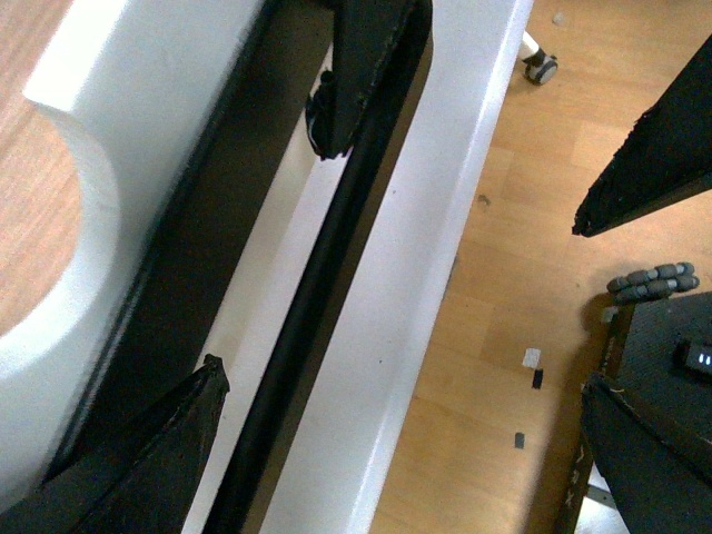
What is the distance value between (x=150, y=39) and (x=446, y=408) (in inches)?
36.25

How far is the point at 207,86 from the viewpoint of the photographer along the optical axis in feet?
0.266

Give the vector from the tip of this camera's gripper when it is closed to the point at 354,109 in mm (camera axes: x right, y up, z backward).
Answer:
(-9, 60, -2)

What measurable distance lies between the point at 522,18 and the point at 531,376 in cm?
73.4

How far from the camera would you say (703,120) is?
0.093 metres

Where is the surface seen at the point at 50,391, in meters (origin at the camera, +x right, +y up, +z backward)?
(-0.054, -0.021, -0.078)

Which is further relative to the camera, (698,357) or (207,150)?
(698,357)

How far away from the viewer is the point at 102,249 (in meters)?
0.077

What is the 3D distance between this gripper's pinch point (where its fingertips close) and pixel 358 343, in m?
0.161

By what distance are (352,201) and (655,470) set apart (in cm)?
7.7

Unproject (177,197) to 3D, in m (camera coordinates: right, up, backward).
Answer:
(-0.033, 0.014, -0.081)

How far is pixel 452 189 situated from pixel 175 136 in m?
0.216

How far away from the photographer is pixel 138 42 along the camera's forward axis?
66 millimetres

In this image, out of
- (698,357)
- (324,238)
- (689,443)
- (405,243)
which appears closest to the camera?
(689,443)

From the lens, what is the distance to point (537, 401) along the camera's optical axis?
0.871m

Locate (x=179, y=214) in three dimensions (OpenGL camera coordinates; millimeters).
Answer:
(-32, 11, -82)

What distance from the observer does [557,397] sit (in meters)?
0.861

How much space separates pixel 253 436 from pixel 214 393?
0.043 feet

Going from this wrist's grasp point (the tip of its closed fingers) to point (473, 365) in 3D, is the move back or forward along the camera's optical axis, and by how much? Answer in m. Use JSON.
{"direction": "forward", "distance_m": 0.806}

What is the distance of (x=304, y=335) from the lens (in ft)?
0.318

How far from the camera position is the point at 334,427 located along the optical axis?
0.826 ft

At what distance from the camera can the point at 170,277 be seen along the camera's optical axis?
87 mm

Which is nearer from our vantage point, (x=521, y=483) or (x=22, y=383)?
(x=22, y=383)

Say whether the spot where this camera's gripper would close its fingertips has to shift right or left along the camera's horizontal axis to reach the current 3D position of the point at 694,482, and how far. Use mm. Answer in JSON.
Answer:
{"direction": "right", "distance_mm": 44}

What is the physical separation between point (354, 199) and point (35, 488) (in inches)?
3.29

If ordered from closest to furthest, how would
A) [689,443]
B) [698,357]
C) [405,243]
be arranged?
[689,443], [405,243], [698,357]

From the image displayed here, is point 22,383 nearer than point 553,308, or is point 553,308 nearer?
point 22,383
